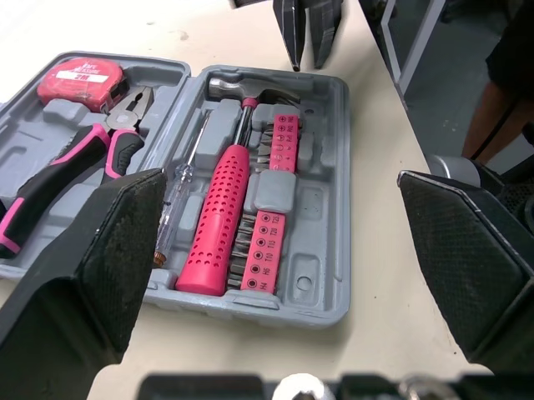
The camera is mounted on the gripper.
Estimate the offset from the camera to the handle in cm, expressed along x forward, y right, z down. (15.0, -2.9, 3.6)
